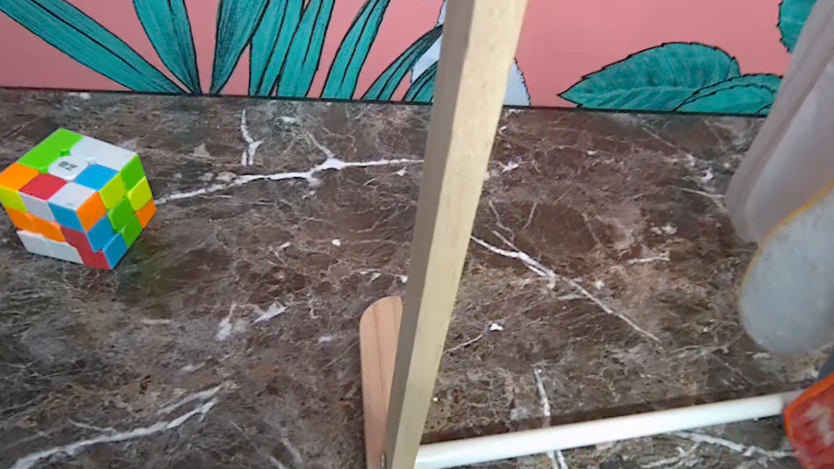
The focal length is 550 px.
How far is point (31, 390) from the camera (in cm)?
30.4
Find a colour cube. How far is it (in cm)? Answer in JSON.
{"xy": [75, 194], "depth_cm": 32.8}
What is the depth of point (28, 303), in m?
0.34
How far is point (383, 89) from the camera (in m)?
0.57
